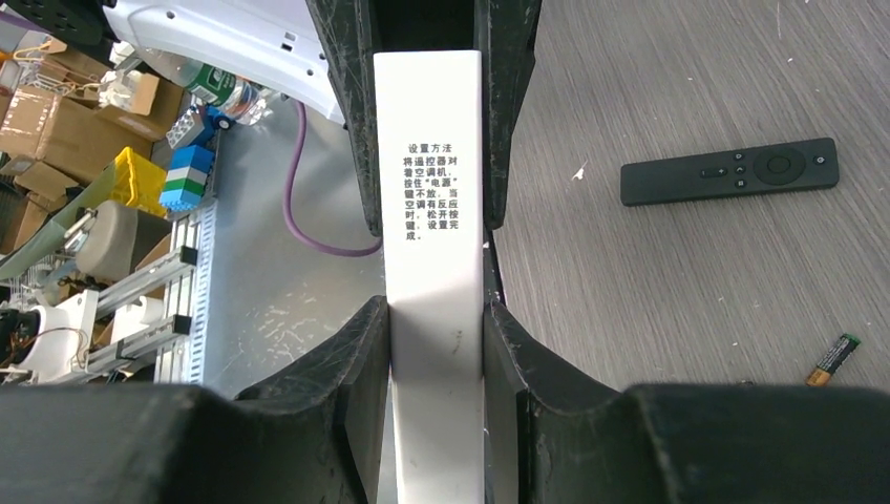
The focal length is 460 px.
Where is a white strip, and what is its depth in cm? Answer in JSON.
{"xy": [427, 83], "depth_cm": 12.2}
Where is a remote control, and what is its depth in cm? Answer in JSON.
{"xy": [786, 167], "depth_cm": 33.9}
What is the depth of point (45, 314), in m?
0.776
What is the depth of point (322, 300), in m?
0.563
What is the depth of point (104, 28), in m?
0.353
